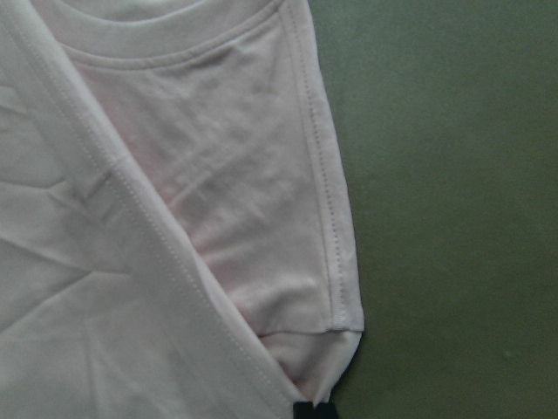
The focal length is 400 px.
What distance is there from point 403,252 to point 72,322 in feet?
0.45

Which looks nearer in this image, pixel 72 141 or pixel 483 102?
pixel 483 102

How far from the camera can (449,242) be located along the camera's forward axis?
15.0 centimetres

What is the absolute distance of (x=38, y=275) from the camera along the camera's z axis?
17.1 centimetres

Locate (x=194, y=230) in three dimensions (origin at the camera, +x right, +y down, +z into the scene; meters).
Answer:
(-0.035, 0.009, 0.163)

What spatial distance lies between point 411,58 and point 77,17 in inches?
5.63

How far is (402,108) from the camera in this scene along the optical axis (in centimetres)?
15.5

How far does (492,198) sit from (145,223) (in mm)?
134

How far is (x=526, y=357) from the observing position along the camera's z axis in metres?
0.14

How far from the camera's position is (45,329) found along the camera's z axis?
16.9 cm

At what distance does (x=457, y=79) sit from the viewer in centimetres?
15.2

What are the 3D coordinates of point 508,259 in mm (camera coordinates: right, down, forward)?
(83, 19, 146)

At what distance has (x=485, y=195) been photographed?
0.488 feet

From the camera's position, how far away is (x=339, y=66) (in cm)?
15.9

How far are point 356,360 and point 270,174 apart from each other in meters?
0.08

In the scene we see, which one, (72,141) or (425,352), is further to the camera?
(72,141)

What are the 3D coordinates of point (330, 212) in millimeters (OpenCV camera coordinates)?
(20, 2, 156)

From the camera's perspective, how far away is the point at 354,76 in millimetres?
158

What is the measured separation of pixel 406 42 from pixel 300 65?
42mm

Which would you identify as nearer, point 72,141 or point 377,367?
point 377,367

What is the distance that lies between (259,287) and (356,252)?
0.132 feet
